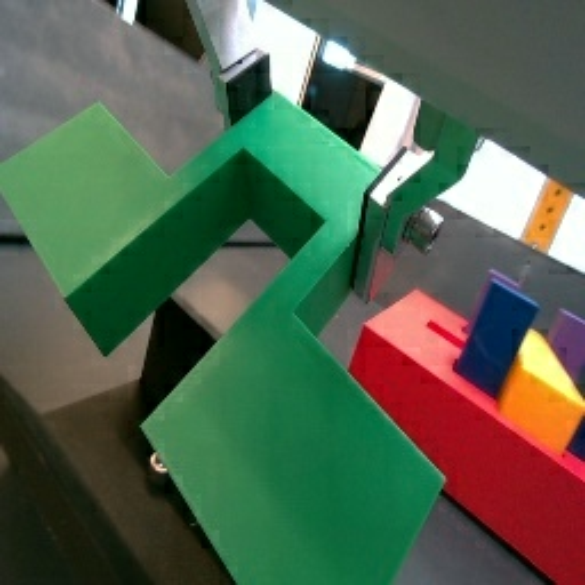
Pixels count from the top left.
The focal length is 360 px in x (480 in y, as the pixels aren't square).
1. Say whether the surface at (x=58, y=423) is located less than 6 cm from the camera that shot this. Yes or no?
No.
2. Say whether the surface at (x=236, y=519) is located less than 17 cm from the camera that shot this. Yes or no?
Yes.
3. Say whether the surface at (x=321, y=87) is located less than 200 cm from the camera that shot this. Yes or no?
No.
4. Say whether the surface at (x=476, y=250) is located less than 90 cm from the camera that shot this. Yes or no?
Yes.
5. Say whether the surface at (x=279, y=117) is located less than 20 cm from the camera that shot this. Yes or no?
Yes.
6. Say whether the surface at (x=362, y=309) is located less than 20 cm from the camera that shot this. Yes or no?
No.
